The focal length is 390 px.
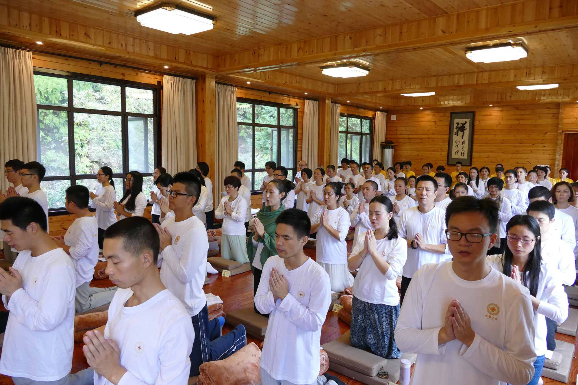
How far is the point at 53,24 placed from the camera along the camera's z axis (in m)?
5.84

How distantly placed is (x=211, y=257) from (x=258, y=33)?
3.92 meters

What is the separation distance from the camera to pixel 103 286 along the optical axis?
5.21 meters

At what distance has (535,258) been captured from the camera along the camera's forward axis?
2436 millimetres

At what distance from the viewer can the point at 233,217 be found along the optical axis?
5.90 meters

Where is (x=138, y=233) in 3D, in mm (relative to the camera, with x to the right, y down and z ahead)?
(-668, 181, 1707)

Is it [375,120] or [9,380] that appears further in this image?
[375,120]

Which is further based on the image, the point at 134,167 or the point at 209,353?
the point at 134,167

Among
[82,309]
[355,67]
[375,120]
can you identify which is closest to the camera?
[82,309]

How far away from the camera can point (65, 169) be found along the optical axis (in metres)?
7.03

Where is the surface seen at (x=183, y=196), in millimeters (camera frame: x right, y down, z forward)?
(-795, 28, 2893)

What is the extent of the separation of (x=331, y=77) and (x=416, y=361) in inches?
365

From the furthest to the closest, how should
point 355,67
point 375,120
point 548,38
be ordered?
point 375,120, point 355,67, point 548,38

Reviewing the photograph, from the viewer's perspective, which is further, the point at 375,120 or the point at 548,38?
the point at 375,120

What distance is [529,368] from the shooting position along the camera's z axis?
1.48m

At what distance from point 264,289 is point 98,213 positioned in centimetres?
462

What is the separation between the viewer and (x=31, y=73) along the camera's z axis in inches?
247

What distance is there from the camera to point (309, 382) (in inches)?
87.0

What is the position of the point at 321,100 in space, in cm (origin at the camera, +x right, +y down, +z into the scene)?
(100, -281, 1180)

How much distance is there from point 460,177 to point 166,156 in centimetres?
606

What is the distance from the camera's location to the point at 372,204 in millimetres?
3322

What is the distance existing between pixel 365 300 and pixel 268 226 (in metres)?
1.29

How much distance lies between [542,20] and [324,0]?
2508 millimetres
